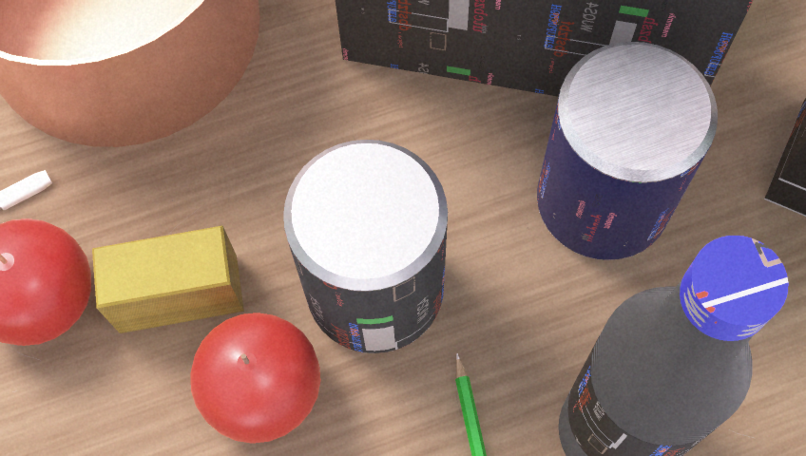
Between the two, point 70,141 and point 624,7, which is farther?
point 70,141

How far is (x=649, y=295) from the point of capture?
16.27 inches

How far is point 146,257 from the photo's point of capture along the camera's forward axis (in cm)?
54.2

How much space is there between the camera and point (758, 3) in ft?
2.12

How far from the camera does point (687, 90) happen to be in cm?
50.0

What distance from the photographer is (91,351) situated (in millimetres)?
572

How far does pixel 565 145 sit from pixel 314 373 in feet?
0.54

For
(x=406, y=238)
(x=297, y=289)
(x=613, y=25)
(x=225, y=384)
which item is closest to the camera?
(x=406, y=238)

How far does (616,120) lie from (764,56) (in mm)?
186

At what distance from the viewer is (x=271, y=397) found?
1.660 feet

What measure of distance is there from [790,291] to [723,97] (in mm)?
121

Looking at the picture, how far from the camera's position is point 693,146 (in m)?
0.49

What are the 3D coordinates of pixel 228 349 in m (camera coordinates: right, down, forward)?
(-0.083, 0.058, 0.512)

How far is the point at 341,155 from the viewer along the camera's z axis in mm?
491

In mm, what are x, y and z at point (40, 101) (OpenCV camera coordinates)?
(-193, -67, 571)

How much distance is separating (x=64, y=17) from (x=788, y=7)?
0.43 meters

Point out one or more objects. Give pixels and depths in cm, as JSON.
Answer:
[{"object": "block", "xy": [167, 279], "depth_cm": 53.7}]

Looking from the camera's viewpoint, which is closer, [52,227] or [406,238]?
[406,238]
